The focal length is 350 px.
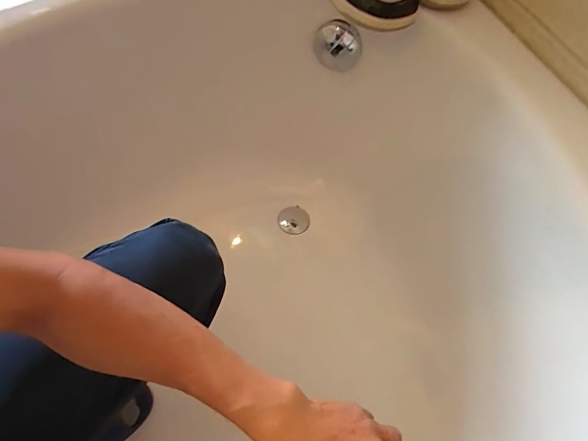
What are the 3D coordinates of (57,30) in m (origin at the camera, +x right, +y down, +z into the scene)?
(-0.349, -0.280, 0.515)

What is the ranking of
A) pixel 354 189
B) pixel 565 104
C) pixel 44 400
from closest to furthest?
pixel 44 400, pixel 565 104, pixel 354 189

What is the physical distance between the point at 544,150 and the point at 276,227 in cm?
54.2

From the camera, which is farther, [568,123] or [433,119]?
[433,119]

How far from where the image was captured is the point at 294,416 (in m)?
0.298

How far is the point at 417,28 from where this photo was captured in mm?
510

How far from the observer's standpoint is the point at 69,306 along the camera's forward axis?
0.284 m

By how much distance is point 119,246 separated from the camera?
0.386m

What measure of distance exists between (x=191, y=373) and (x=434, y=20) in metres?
0.539

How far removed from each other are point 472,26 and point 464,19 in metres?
0.015

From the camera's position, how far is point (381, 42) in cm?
54.1

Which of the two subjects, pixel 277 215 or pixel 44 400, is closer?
pixel 44 400

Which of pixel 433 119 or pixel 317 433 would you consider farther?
pixel 433 119

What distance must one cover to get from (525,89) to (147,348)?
61.2 centimetres

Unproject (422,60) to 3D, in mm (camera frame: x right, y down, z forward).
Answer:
(203, -252, 551)

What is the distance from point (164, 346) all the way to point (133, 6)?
0.500 meters

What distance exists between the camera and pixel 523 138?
57.2 centimetres

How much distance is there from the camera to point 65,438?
1.106 feet

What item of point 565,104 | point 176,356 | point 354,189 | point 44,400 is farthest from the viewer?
point 354,189

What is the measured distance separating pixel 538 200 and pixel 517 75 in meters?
0.206

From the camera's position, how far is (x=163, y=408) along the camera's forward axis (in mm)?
614

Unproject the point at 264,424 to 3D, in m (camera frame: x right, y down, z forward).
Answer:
(-0.025, 0.169, 0.289)

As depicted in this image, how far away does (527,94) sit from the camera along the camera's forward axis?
53.2 cm
